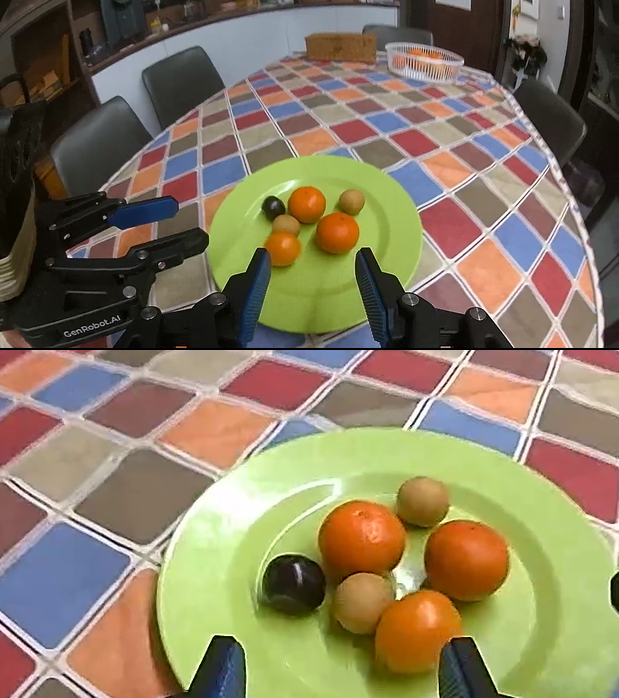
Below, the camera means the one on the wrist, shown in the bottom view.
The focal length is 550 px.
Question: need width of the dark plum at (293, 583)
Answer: Close to 28 mm.

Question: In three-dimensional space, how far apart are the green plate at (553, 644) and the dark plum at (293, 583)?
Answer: That's roughly 117 mm.

